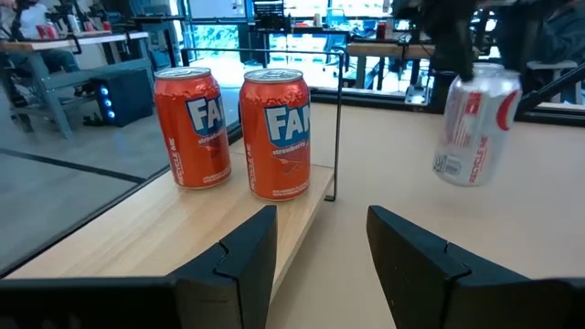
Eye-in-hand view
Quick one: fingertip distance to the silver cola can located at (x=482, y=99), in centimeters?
24.9 cm.
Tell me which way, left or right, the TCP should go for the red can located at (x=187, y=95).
Left.
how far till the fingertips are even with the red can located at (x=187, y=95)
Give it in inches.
7.4 in.
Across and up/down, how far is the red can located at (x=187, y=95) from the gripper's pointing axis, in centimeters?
Left 11.3 cm, up 2.5 cm.
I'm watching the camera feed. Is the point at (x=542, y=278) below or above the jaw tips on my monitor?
Below.
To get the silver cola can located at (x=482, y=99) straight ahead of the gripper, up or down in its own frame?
Up.
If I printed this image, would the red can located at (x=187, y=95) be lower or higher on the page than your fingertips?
Higher.
